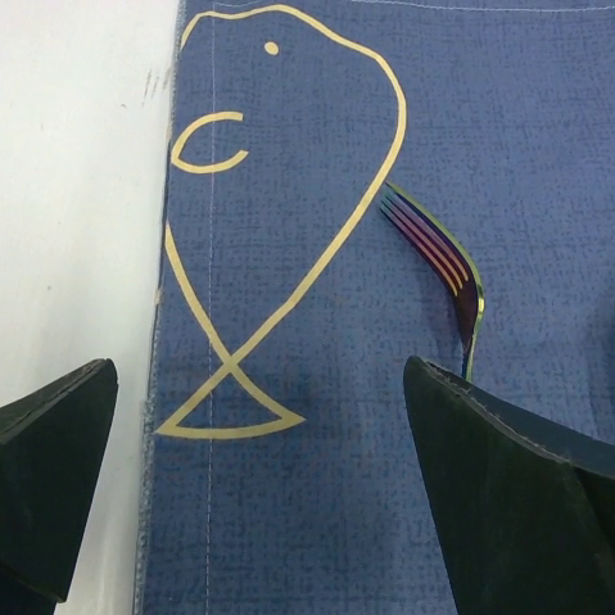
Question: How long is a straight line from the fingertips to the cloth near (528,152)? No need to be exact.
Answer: Approx. 167mm

